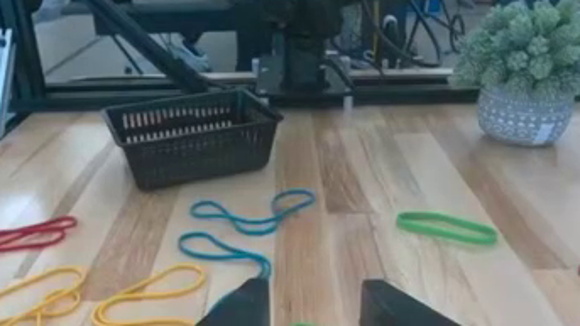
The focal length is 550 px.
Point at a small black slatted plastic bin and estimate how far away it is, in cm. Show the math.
Pixel: (191, 135)
Edge pixels: (124, 149), (276, 126)
Apparent size = sqrt((276 - 124)^2 + (149 - 126)^2) = 154 px
True size ≈ 14.2 cm
Depth = focal length * true size / apparent size = 550 * 14.2 / 154 = 50.7 cm
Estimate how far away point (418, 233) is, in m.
0.428
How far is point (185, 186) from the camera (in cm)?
51.1
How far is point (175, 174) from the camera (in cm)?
50.2
